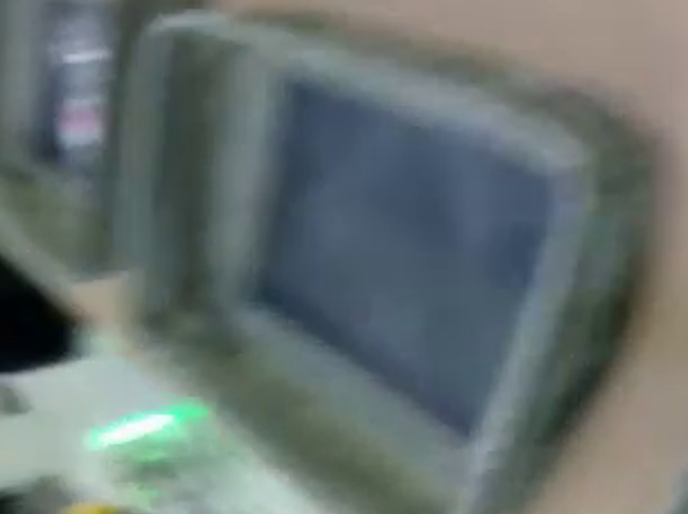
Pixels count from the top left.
What's the distance from my viewpoint to the spot at (468, 433)? (Unit: cm) 44.2 centimetres
Camera-to-spot at (648, 122) range? (Unit: cm) 35.9 centimetres
farther from camera: the spot at (262, 195) or the spot at (204, 483)? the spot at (204, 483)
how far away is the spot at (219, 48) from the camera in this shot
(Unit: cm) 49.9 centimetres
Nearer to camera: the spot at (118, 422), or the spot at (186, 226)? the spot at (186, 226)
Distance between the spot at (262, 195) and the spot at (468, 433) please
(Unit: cm) 20.5 centimetres
What's the spatial distance between the spot at (219, 48) and the spot at (186, 226)? (Unit: cm) 12.1 centimetres
